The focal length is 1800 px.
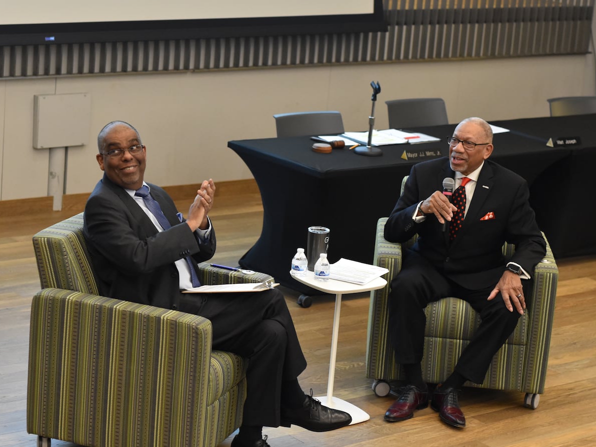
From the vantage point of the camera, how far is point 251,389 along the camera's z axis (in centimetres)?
661

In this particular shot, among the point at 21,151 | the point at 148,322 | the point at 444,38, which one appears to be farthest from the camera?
the point at 444,38

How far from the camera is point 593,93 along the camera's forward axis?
17580mm

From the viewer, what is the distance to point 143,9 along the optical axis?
497 inches

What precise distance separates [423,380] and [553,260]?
0.77 metres

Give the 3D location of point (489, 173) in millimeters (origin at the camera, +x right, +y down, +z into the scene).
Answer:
(860, -225, 8062)

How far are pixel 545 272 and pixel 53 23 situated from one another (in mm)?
5353

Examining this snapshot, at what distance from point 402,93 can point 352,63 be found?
0.84 m

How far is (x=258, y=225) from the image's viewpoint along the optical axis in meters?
12.8

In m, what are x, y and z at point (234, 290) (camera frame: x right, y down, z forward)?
(-0.23, 0.25, 6.64)

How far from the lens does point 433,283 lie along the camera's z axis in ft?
25.5

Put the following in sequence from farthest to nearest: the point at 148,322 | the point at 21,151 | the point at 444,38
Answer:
1. the point at 444,38
2. the point at 21,151
3. the point at 148,322

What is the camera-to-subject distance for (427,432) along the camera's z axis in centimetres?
747

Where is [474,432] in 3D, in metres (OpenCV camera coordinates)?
(0.74, 0.88, 7.55)

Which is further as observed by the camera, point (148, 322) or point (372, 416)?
point (372, 416)

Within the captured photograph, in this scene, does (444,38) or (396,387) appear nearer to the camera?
(396,387)

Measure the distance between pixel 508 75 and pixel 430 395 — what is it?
8835 millimetres

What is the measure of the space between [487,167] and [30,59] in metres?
4.79

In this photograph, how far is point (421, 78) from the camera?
15.5 m

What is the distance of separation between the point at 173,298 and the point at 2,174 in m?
5.86

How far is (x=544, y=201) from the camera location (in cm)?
1167

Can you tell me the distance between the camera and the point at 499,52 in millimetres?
16187
